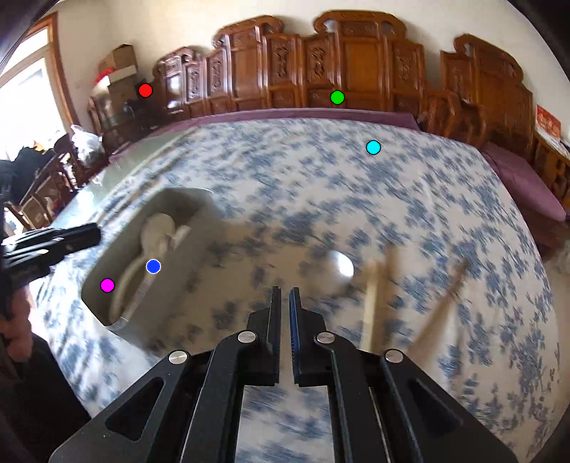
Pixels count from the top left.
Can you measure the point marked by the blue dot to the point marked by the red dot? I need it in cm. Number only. 212.2
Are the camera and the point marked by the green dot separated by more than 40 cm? yes
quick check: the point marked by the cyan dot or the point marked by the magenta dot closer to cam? point marked by the magenta dot
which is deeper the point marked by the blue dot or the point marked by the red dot point marked by the red dot
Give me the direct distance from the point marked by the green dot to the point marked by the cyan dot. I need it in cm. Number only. 83.5
